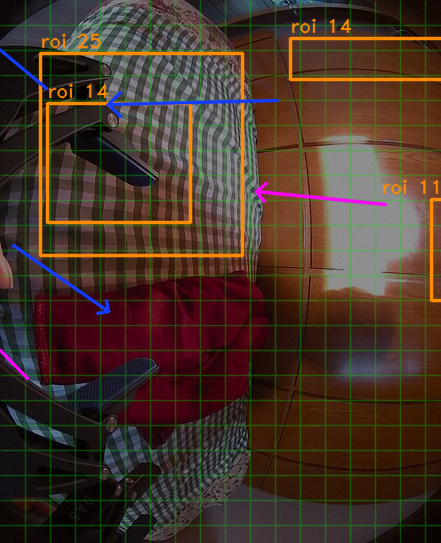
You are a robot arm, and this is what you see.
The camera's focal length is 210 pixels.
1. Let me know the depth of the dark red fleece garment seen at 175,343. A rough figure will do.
About 0.22 meters.
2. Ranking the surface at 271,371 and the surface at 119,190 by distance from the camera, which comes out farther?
The surface at 271,371.
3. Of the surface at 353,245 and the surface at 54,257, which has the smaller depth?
The surface at 54,257.
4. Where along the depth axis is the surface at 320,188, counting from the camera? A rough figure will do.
About 0.53 meters.
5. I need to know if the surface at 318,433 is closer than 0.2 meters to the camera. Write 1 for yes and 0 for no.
0
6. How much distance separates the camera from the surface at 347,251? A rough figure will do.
About 0.50 meters.
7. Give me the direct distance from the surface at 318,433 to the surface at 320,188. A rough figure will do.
About 0.82 meters.
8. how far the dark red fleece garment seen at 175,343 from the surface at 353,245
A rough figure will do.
About 0.53 meters.
